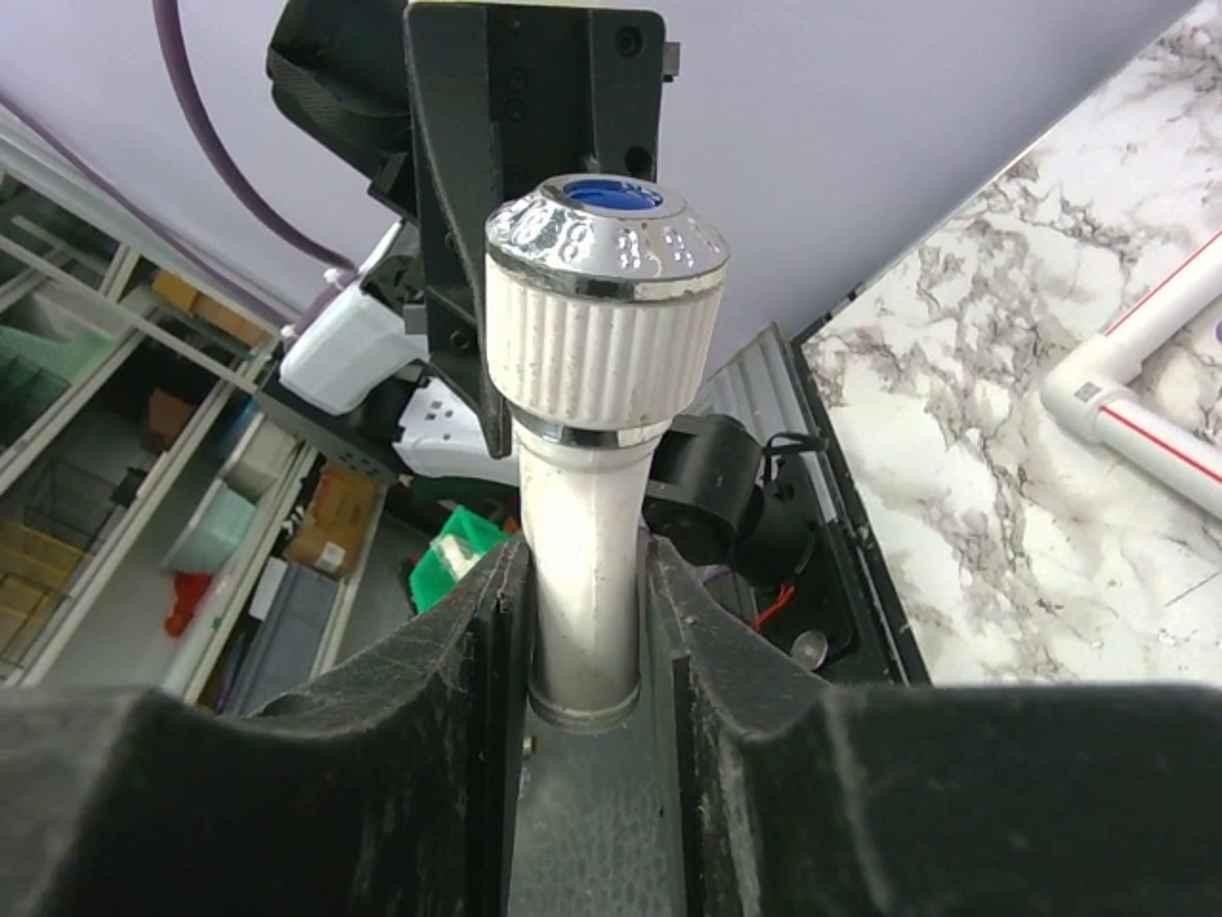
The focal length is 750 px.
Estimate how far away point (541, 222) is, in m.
0.103
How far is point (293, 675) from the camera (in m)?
2.060
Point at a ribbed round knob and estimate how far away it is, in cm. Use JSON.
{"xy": [604, 266], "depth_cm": 9.8}
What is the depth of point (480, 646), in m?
0.095
